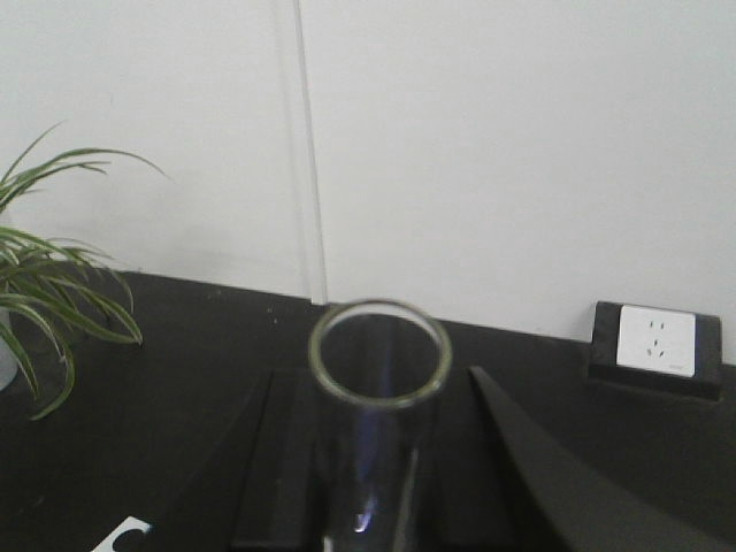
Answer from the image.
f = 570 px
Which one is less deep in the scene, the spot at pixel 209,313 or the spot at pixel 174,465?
The spot at pixel 174,465.

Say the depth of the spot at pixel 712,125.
647 millimetres.

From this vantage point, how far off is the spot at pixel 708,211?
682 millimetres.

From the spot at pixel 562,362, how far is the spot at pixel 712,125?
339 millimetres.

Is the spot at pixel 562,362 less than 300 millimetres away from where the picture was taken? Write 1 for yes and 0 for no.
0

